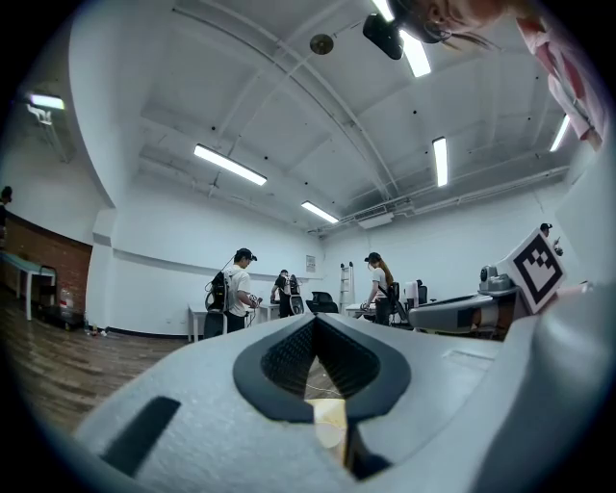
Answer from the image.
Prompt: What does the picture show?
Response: A fisheye view past a gripper's dark jaws shows several people, some wearing caps and backpacks, in a large white room with long ceiling lights.

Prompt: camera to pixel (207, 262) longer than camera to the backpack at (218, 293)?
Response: Yes

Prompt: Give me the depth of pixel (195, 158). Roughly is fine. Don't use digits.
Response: Two hundred fifteen centimetres

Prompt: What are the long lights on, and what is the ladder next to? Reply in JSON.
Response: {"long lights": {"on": "ceiling"}, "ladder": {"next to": "white wall"}}

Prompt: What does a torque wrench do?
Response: It tightens a bolt or nut to a chosen amount of turning force.

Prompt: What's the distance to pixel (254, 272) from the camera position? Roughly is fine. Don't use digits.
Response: Three hundred forty-one centimetres

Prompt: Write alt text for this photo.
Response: Wide-angle gripper view of people working in a bright white room with a wooden-looking floor.

